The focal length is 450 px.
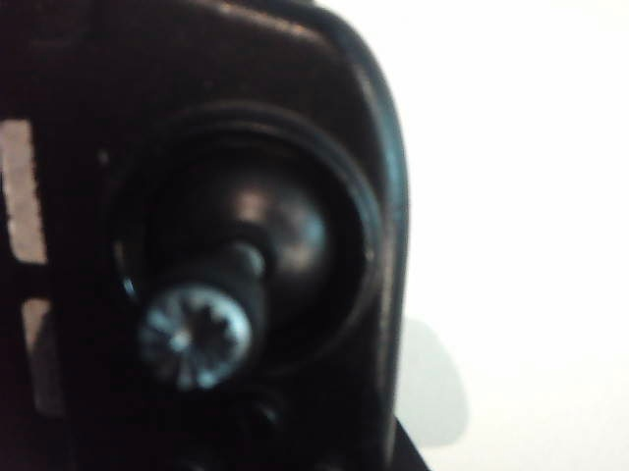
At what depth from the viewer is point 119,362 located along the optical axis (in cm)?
6.3

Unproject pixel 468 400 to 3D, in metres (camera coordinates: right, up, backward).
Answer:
(0.036, -0.040, -0.108)

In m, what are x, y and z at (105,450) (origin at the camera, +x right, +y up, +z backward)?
(-0.032, -0.033, -0.068)

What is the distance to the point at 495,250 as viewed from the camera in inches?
3.75

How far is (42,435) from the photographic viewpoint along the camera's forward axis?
0.071m

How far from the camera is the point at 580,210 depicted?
0.092 m

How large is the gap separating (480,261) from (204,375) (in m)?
0.067

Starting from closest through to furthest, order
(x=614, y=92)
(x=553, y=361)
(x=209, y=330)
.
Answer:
1. (x=209, y=330)
2. (x=614, y=92)
3. (x=553, y=361)

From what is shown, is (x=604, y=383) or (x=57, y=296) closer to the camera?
(x=57, y=296)

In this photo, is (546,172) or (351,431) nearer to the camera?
(351,431)

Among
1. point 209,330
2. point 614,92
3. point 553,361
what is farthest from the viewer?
point 553,361

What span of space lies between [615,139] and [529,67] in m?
0.024

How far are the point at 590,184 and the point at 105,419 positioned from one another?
0.318ft

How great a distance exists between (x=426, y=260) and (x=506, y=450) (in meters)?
0.056

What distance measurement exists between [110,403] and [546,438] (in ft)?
0.331

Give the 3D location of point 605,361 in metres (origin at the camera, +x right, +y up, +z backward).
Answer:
(0.067, -0.030, -0.104)

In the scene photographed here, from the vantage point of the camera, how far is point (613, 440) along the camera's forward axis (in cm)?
11.1

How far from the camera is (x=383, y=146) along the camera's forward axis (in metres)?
0.051

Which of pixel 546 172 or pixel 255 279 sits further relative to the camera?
pixel 546 172

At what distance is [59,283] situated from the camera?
0.204ft

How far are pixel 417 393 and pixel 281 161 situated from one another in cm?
7.7

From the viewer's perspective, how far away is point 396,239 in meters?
0.054

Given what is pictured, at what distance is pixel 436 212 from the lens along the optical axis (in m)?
0.092
